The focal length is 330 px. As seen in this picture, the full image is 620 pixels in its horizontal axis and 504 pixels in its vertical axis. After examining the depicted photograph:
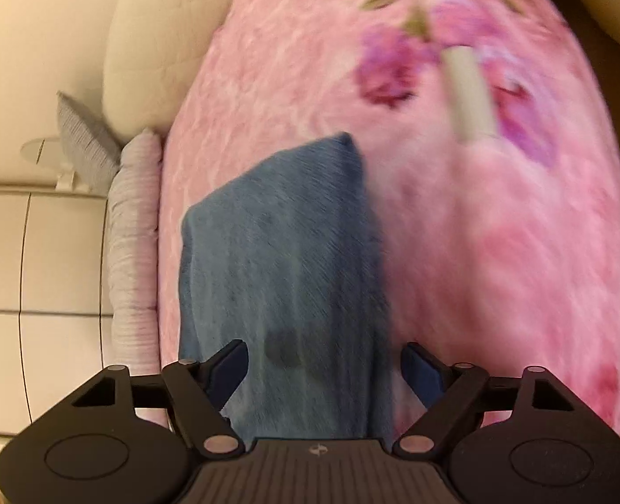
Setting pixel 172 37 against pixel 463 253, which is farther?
pixel 172 37

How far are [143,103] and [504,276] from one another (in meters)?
1.003

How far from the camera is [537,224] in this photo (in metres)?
0.103

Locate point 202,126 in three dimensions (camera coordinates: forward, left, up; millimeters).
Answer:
(558, 199, 234)

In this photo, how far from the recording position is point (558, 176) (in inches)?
3.75

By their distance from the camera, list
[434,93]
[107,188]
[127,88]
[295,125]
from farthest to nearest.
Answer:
[107,188]
[127,88]
[295,125]
[434,93]

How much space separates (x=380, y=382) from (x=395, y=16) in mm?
200

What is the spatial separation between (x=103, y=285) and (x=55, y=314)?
412 millimetres

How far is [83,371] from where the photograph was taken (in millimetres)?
1730

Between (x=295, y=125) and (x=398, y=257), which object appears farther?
(x=295, y=125)

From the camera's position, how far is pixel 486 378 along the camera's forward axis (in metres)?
0.079

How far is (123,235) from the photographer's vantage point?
2.956 feet

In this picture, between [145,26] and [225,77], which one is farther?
[145,26]

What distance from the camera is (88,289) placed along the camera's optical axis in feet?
6.086

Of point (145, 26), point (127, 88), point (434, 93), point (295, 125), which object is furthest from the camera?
point (127, 88)

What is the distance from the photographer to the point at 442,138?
13.6 cm

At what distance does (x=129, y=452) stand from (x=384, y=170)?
15.9cm

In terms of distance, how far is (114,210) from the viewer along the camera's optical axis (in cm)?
95.0

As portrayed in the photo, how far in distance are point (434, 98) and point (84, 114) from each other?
3.959 feet

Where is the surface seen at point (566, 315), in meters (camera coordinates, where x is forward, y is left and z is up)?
(0.089, -0.090, -0.021)

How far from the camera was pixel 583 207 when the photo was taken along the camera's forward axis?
8.6 centimetres

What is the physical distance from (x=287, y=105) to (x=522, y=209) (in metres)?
0.211

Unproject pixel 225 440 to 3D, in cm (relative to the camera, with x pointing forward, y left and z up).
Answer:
(5.7, 1.7, -3.8)
